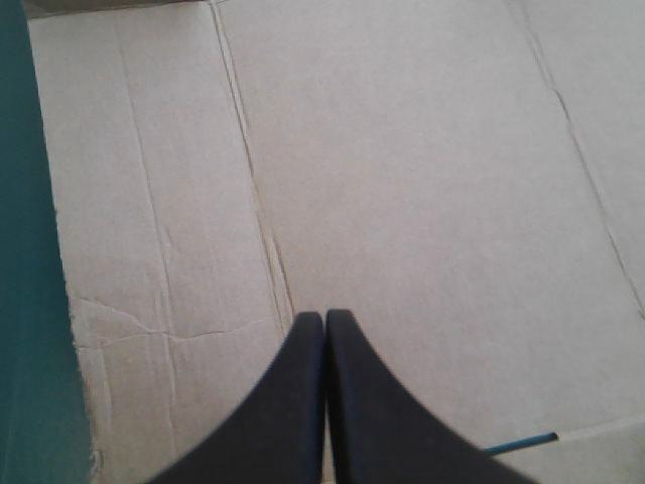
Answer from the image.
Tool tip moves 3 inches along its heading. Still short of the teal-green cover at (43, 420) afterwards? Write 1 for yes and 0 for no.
1
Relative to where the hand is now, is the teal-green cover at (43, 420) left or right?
left
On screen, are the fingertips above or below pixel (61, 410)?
above
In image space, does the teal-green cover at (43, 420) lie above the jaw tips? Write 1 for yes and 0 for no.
0
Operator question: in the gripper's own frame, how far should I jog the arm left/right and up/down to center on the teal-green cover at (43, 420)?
5.6 inches to the left; 4.6 inches down
